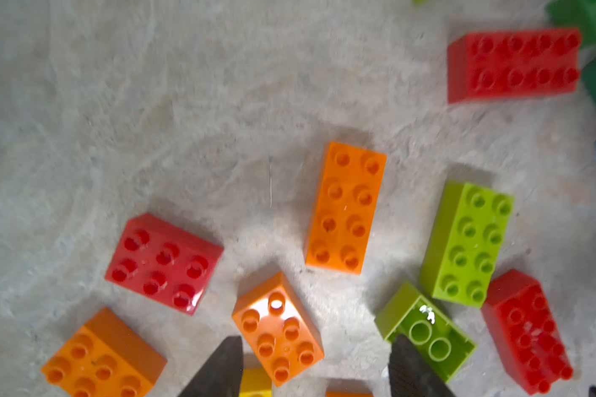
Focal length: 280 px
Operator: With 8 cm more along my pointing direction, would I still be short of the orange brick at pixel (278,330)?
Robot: Nope
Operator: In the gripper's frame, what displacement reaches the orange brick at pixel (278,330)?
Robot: Left 2.0 cm, then down 4.2 cm, then forward 3.8 cm
